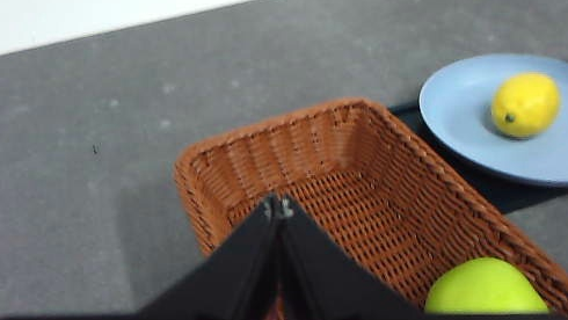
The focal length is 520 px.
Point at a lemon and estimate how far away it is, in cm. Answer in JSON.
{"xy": [525, 106], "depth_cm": 48.0}
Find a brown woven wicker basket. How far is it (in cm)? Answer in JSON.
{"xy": [401, 212], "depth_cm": 43.2}
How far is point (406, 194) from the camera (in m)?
0.429
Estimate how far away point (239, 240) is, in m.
0.103
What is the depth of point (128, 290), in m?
0.404
